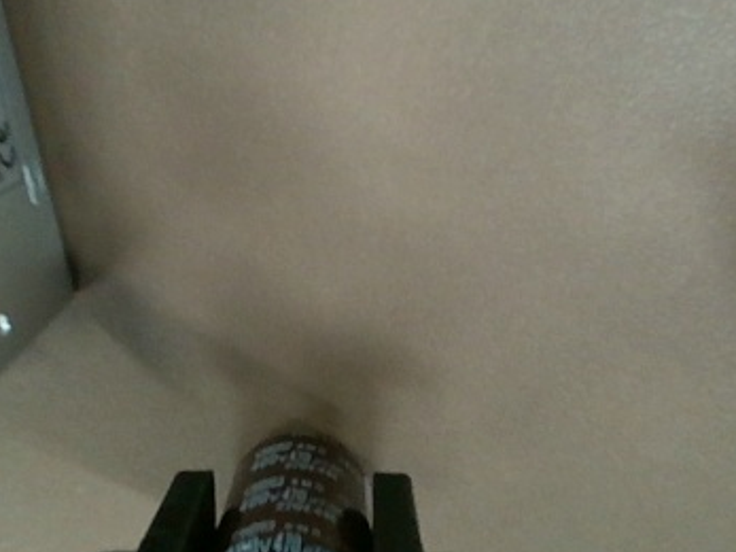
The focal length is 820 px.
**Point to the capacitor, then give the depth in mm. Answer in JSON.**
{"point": [289, 538], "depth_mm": 134}

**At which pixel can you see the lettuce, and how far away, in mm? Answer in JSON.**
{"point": null, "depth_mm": null}

